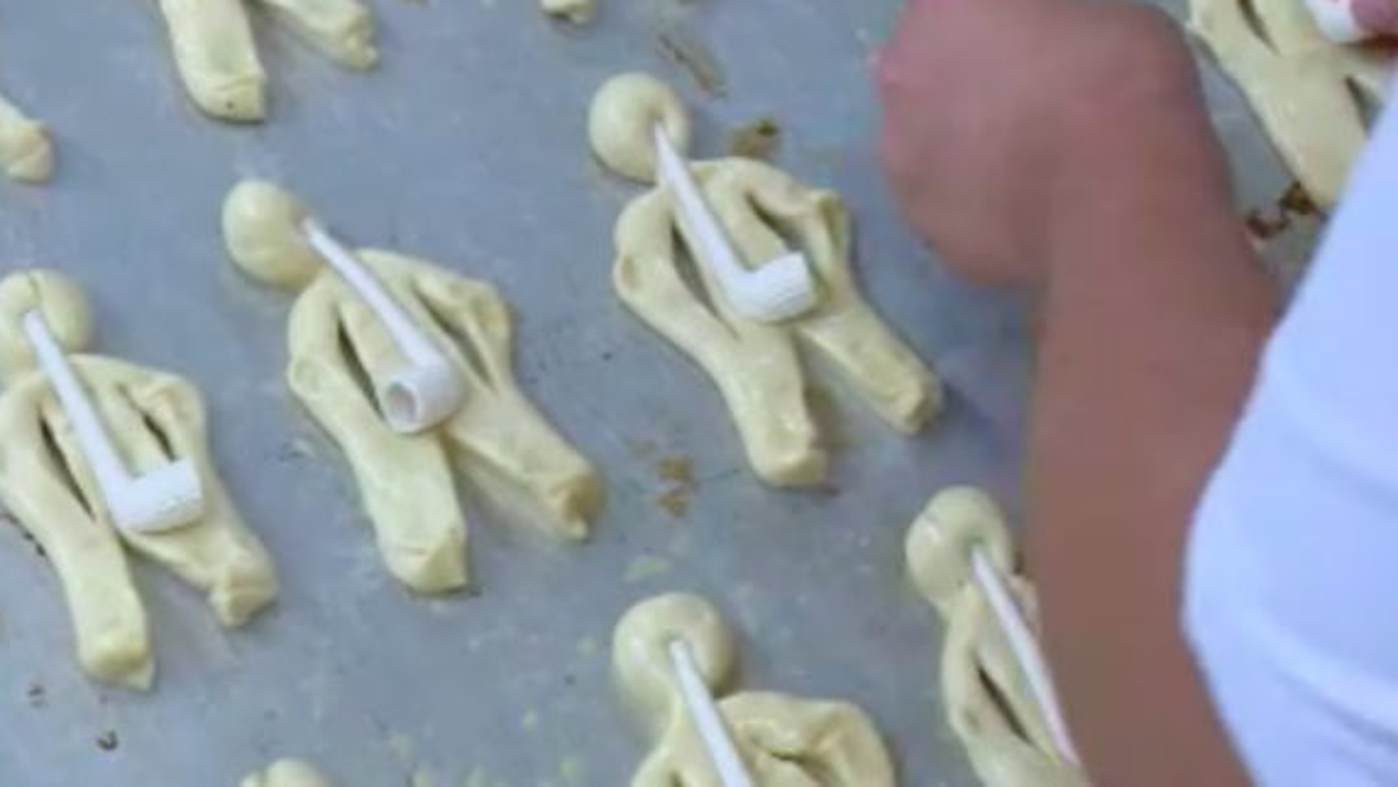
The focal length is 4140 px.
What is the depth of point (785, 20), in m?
1.73
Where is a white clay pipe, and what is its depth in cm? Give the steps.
Position in the image: (111, 475)
Endpoints: (20, 318), (177, 526)
Size in pixels = √((177 - 20)² + (526 - 318)²) = 261 px
Actual size ≈ 9.8 cm
Depth = focal length · actual size / size in pixels = 4140 · 9.8 / 261 = 155.4 cm
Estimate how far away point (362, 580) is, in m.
1.58
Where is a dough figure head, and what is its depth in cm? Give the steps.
Position in the image: (656, 648)
Endpoints: (619, 685), (719, 614)
Size in pixels = √((719 - 619)² + (685 - 614)²) = 123 px
Actual size ≈ 4.6 cm
Depth = focal length · actual size / size in pixels = 4140 · 4.6 / 123 = 154.8 cm
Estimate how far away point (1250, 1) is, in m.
1.74
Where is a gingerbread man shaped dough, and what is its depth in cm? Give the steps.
Position in the image: (76, 492)
Endpoints: (3, 282), (223, 624)
Size in pixels = √((223 - 3)² + (624 - 282)²) = 407 px
Actual size ≈ 15.5 cm
Depth = focal length · actual size / size in pixels = 4140 · 15.5 / 407 = 157.7 cm
